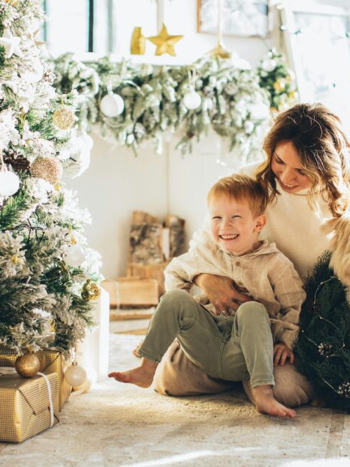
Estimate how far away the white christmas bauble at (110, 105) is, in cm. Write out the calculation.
Opposite edges: (111, 92), (111, 118)
True size: about 10.3 cm
Apparent size = 118 - 92 = 26 px
Focal length: about 760 px
Depth = focal length * true size / apparent size = 760 * 10.3 / 26 = 301.1 cm
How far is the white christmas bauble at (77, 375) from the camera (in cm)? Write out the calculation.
Opposite edges: (75, 362), (75, 388)
True size: about 7.7 cm
Apparent size = 388 - 362 = 26 px
Depth = focal length * true size / apparent size = 760 * 7.7 / 26 = 225.1 cm
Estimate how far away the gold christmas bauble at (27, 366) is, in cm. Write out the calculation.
Opposite edges: (27, 351), (27, 378)
True size: about 7.3 cm
Apparent size = 378 - 351 = 27 px
Depth = focal length * true size / apparent size = 760 * 7.3 / 27 = 205.5 cm
